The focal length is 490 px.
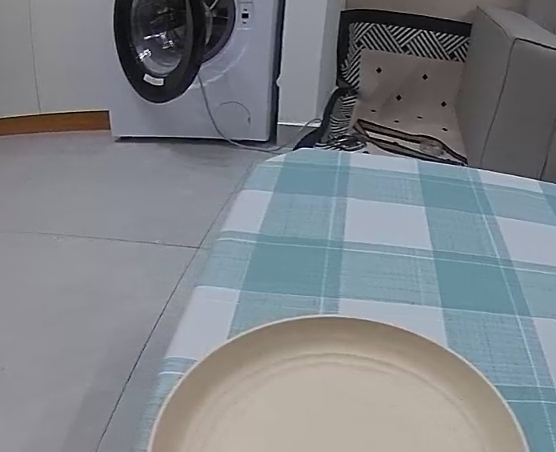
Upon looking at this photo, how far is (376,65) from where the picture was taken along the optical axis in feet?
6.54

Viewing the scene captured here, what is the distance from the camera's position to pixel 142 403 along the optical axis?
0.82 meters

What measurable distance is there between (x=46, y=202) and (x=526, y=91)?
143.6 centimetres

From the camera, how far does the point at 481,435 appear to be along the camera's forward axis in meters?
0.24

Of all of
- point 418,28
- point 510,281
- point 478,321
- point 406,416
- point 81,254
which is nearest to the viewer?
point 406,416

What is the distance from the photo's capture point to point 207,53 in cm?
154.1

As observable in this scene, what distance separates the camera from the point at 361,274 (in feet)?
1.25

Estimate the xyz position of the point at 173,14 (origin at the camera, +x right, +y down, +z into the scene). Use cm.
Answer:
(-34.9, -66.7, 142.1)

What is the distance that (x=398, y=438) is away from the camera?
0.817ft

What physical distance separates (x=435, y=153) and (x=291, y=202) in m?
1.33

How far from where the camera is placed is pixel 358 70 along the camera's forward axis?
2.02m

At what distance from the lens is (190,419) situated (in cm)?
25.5

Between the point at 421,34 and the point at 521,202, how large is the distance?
1.61m

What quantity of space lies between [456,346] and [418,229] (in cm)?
14.8

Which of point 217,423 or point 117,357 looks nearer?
point 217,423

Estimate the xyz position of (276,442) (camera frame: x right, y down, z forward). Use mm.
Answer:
(-4, 116, 249)

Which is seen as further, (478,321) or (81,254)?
(81,254)

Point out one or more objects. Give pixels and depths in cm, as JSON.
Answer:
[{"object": "table", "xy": [469, 254], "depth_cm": 40.7}, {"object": "washing machine", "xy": [197, 22], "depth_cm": 127.8}]
